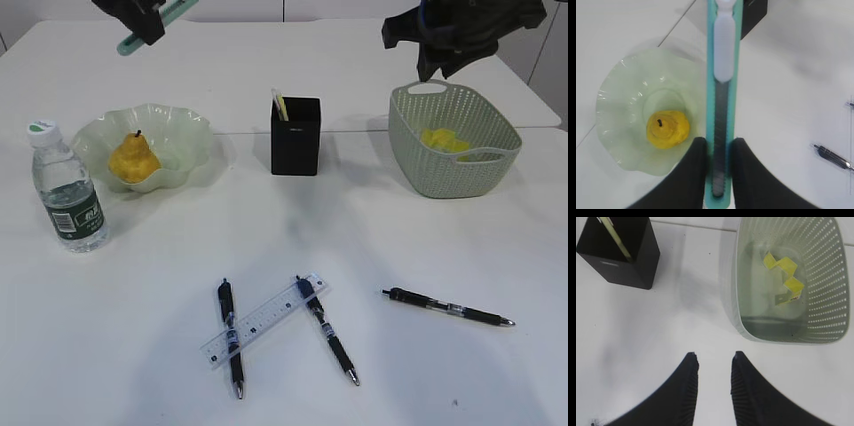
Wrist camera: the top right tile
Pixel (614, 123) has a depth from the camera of 15.9 inches.
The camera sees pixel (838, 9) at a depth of 15.1 inches.
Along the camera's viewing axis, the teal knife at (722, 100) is 3.9 inches out.
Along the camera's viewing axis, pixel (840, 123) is 14.2 inches out.
